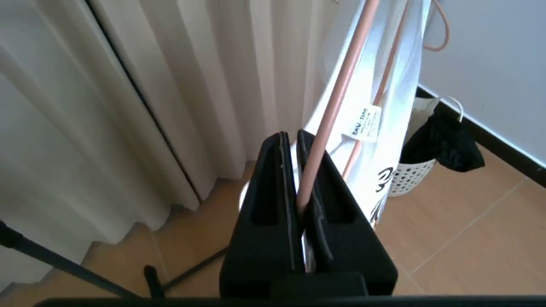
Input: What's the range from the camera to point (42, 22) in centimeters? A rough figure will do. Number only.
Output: 60
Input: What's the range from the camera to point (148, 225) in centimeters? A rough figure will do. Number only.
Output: 122
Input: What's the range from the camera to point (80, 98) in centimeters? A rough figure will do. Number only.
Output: 74
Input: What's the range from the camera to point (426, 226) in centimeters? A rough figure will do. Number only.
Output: 123
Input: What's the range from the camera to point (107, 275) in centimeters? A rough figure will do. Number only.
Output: 119
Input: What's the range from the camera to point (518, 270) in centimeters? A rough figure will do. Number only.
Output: 108
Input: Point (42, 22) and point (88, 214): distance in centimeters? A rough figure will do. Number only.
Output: 69
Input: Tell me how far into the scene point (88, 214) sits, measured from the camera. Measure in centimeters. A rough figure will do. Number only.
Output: 103
